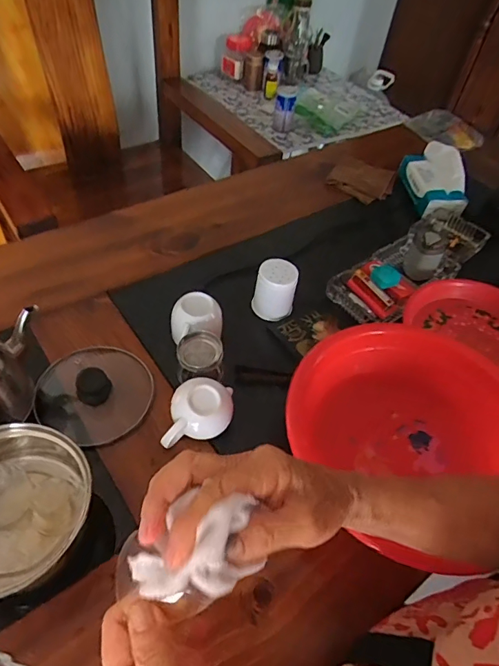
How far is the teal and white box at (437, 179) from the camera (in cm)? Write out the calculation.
Edge pixels: (431, 141), (431, 213)
Real size ≈ 15.7 cm
Apparent size = 213 - 141 = 72 px
Focal length ≈ 450 px
Depth = focal length × real size / apparent size = 450 × 15.7 / 72 = 98.1 cm
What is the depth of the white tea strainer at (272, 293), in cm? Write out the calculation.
Edge pixels: (282, 259), (268, 321)
Real size ≈ 10.4 cm
Apparent size = √((282 - 268)² + (321 - 259)²) = 64 px
Depth = focal length × real size / apparent size = 450 × 10.4 / 64 = 73.1 cm
